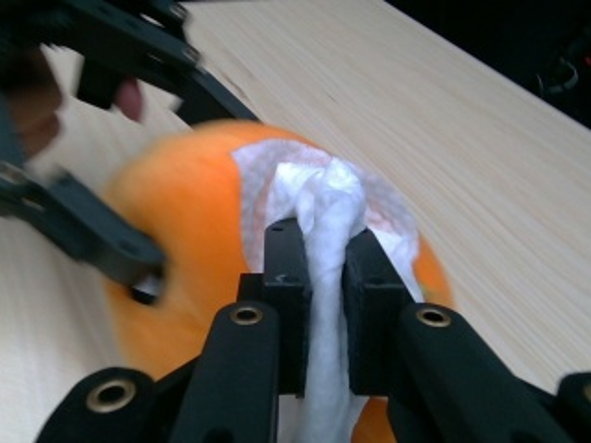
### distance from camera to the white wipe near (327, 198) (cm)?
9.7

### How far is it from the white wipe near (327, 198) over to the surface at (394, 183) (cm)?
23.1

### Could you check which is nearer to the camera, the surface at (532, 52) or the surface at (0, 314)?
surface at (0, 314)

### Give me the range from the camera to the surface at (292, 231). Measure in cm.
9.3

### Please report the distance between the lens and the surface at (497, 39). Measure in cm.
141.4

